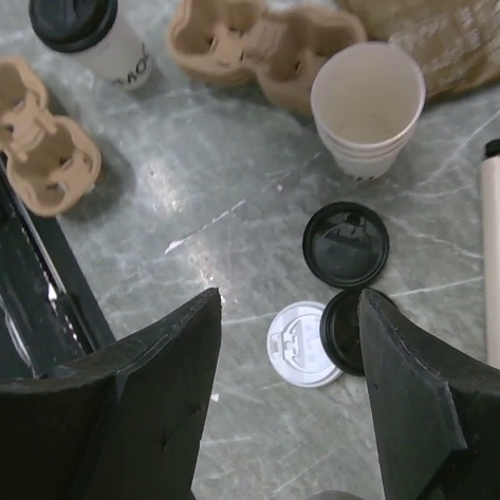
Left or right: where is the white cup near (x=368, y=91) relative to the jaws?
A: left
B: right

B

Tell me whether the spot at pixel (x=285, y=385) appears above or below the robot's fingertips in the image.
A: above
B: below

B

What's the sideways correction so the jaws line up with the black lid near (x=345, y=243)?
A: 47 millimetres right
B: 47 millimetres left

A

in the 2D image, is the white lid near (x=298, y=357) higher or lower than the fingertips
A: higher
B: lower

B

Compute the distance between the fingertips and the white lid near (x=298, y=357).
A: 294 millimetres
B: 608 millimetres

A

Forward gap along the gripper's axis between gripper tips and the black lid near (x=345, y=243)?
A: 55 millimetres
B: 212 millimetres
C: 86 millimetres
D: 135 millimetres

B

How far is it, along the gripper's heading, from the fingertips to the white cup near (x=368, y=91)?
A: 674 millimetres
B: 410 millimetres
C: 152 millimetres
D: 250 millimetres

D

